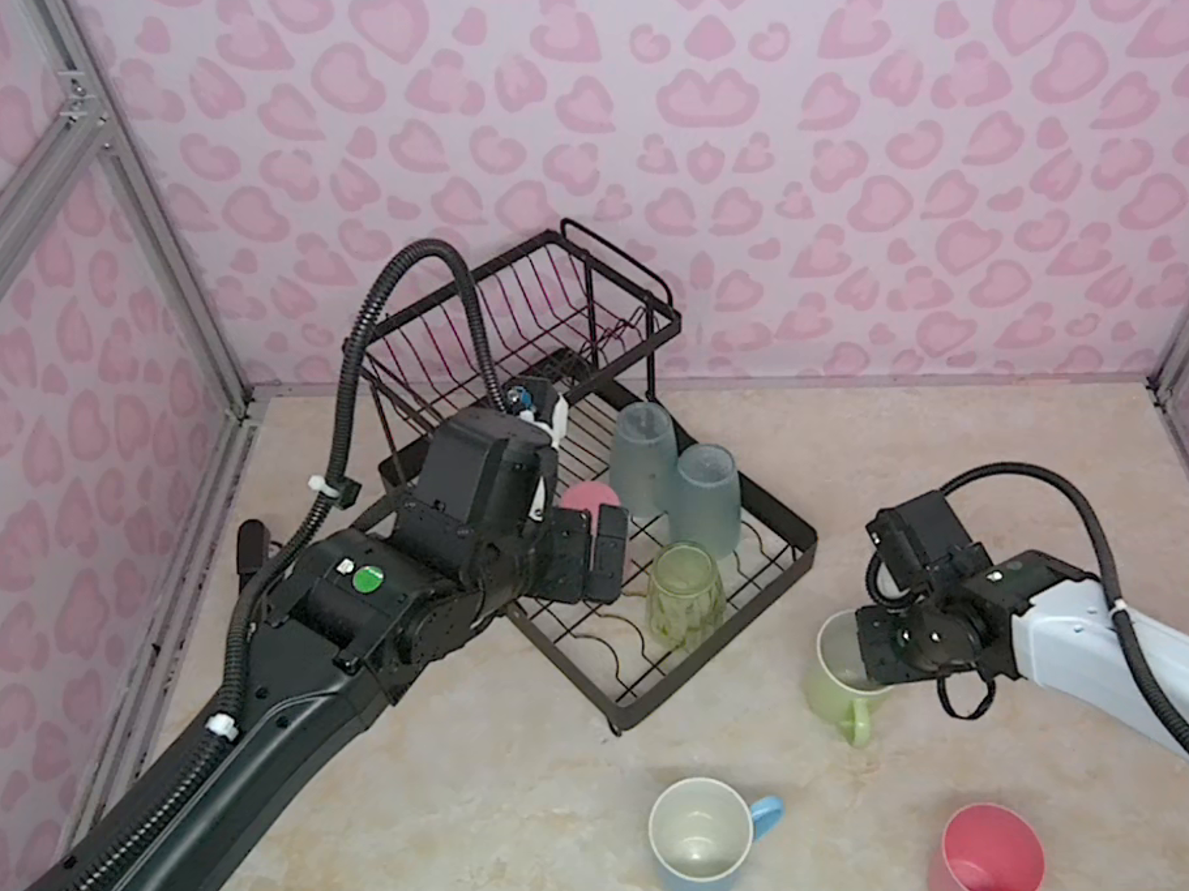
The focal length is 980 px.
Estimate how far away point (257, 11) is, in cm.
90.6
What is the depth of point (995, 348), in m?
1.230
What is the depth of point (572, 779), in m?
0.910
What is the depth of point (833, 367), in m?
1.252
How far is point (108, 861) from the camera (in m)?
0.414
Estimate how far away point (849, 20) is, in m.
0.927
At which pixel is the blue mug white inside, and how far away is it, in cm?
(702, 830), 85.6 cm
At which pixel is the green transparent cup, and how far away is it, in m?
(687, 587), 0.919 m
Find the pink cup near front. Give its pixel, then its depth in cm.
(988, 864), 84.8 cm
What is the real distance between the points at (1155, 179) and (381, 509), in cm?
91.6
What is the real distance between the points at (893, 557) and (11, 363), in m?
0.775
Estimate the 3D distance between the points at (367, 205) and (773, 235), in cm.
45.0
